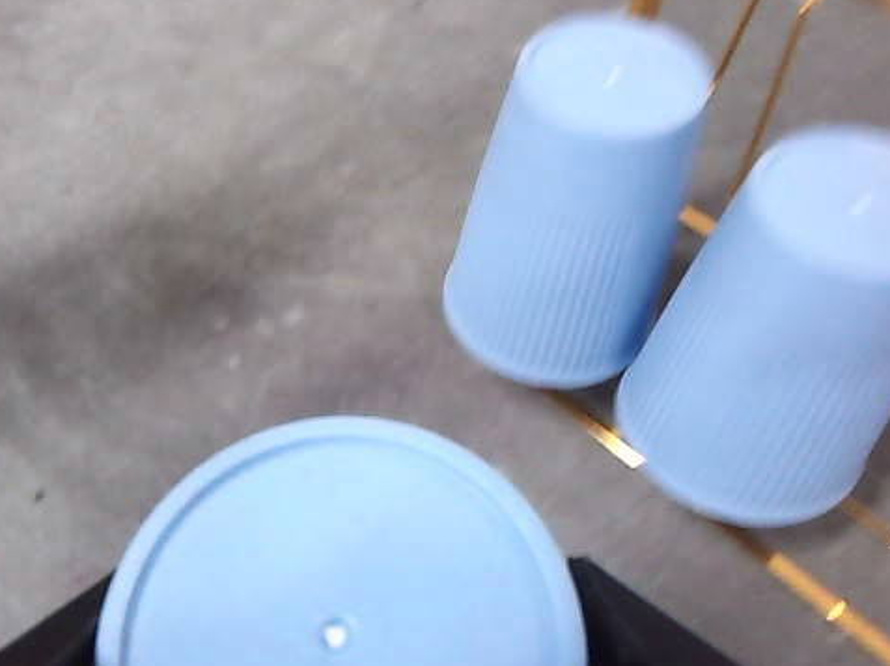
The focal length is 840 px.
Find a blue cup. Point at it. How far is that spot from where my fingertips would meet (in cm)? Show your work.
Where the fingertips would meet: pixel (355, 592), depth ~ 12.3 cm
Blue cup: pixel (555, 273), depth ~ 27.5 cm
Ahead = object depth - fingertip depth = 27.5 - 12.3 = 15.2 cm
Right of the fingertips ~ 6.6 cm
Down from the fingertips ~ -6.8 cm
Total distance = sqrt(ahead**2 + right**2 + down**2) = sqrt(15.2**2 + 6.6**2 + (-6.8)**2) = 17.9 cm
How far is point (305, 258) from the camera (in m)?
0.410
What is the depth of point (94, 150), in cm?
46.1
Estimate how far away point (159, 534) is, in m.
0.102
